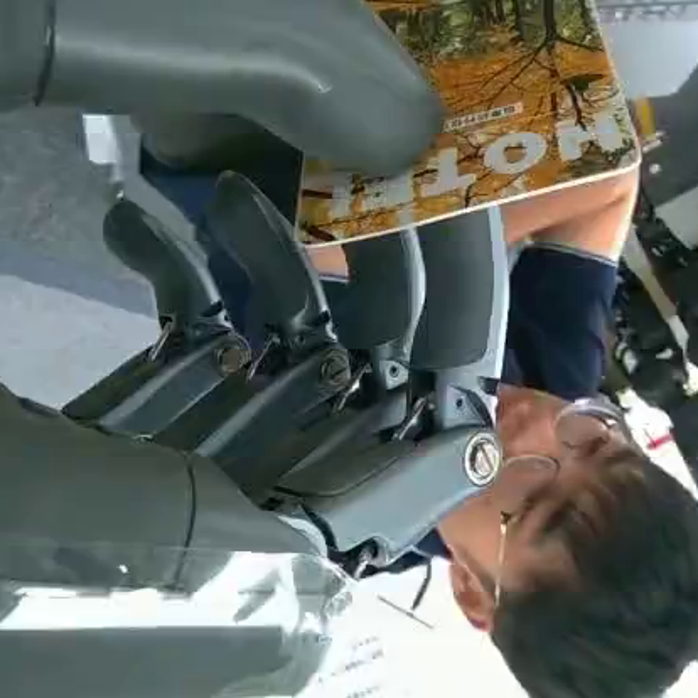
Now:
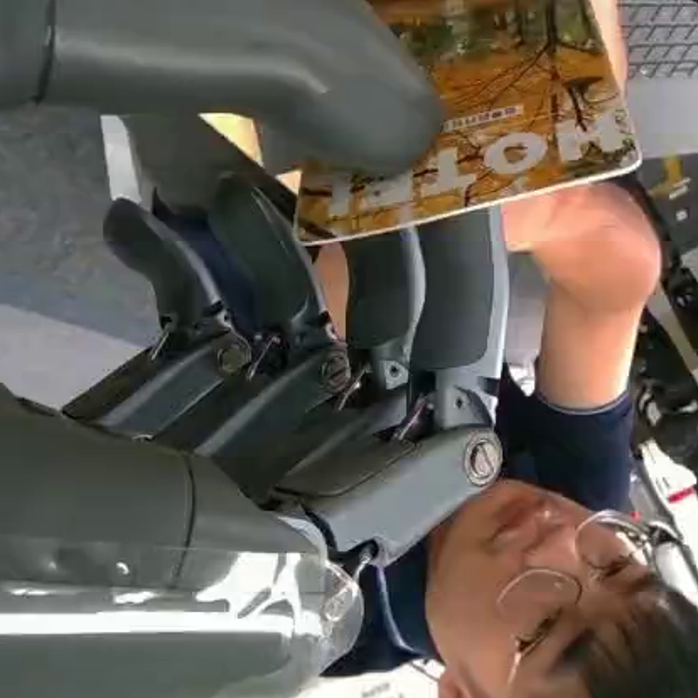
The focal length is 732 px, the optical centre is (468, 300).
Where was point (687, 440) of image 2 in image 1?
[662, 385]
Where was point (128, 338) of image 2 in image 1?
[110, 300]
